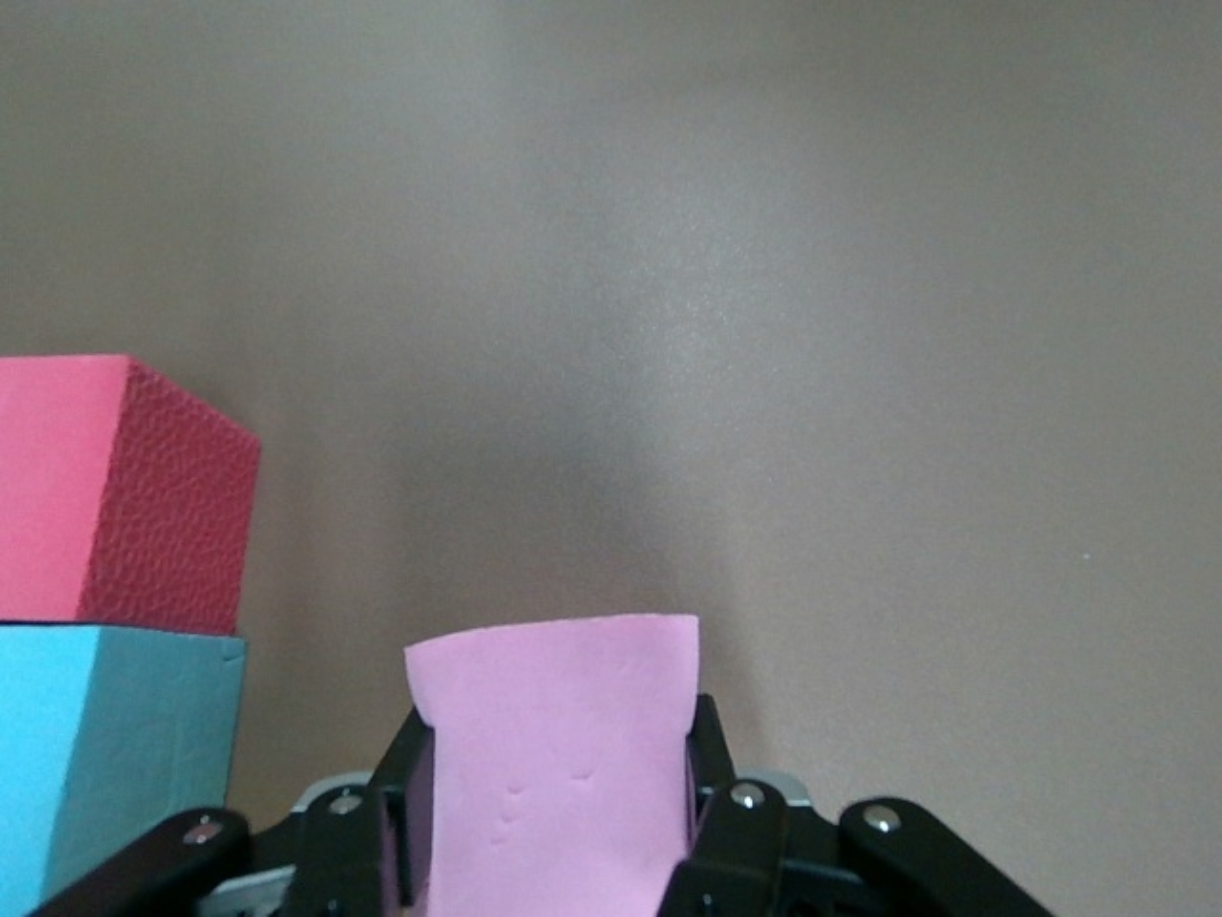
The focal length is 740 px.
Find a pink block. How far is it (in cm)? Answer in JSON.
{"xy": [125, 476], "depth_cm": 16.2}
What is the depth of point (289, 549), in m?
0.214
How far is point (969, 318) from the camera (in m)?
0.226
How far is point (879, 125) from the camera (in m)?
0.249
